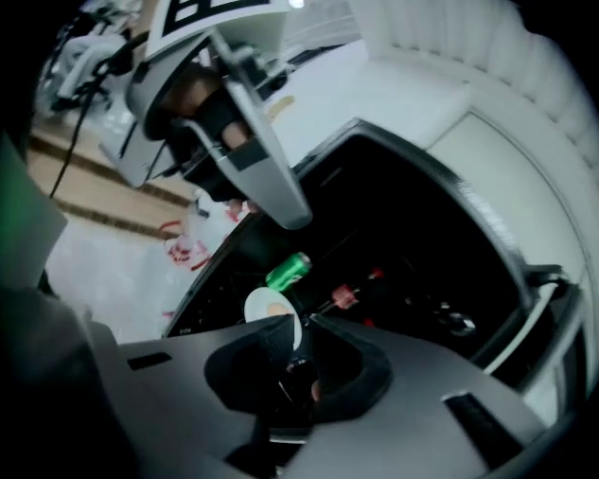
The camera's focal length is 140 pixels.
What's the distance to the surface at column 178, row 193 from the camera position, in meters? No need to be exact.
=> 1.02 m.
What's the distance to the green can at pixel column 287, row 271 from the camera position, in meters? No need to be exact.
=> 0.34 m.
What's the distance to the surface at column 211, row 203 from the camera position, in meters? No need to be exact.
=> 1.37 m.
